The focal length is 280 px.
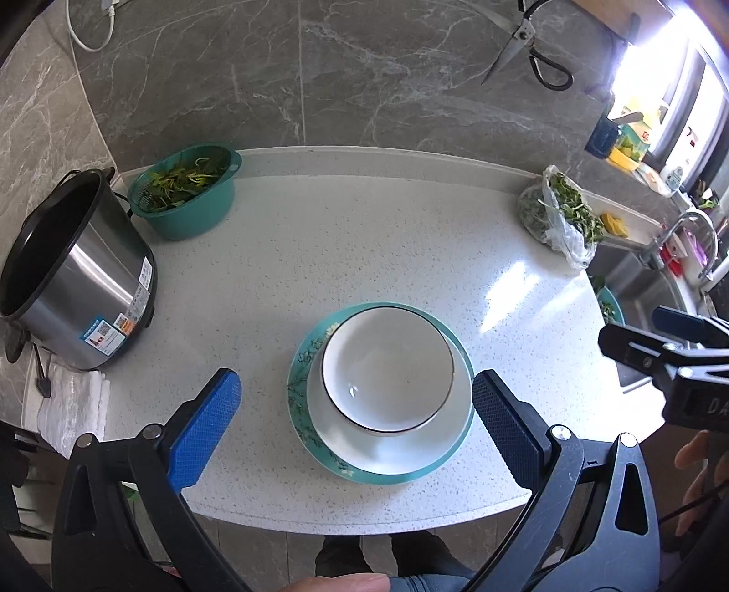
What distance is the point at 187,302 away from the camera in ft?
1.165

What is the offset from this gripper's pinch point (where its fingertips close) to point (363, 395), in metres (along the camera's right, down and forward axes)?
(0.004, 0.057, 0.130)

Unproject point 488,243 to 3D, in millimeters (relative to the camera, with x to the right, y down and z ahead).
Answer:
(233, -101, 469)

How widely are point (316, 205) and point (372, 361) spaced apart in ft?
1.008

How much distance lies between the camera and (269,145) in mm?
452

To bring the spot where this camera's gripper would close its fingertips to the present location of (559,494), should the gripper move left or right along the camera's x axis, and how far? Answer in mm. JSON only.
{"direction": "right", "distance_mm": 50}

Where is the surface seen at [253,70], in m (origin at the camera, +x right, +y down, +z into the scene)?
(-0.169, -0.366, 0.318)

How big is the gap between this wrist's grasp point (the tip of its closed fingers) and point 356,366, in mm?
146

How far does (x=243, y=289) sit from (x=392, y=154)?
1.185ft

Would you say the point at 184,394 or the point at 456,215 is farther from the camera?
the point at 456,215

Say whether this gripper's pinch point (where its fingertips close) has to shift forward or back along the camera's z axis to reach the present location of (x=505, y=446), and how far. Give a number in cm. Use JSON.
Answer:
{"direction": "back", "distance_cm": 4.9}

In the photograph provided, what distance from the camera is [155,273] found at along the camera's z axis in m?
0.335

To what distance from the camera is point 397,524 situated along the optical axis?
0.810 ft

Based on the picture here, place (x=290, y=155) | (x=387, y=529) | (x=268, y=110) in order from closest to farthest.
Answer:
(x=387, y=529)
(x=268, y=110)
(x=290, y=155)

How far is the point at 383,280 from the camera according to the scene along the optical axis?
407 millimetres

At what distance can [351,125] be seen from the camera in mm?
434

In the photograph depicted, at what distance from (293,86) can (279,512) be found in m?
0.597

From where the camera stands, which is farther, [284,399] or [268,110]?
[268,110]

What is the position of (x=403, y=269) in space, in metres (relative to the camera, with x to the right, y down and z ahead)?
(0.066, -0.045, 0.421)

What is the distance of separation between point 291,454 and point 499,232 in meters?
0.507

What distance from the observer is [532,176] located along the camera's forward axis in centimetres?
51.0

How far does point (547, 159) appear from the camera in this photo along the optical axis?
47.4 centimetres

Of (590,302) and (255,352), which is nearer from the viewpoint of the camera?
(255,352)

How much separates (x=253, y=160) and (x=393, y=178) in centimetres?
27.9

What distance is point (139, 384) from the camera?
285 mm

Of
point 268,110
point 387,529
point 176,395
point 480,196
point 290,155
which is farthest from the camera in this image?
point 480,196

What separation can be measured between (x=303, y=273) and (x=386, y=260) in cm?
12.5
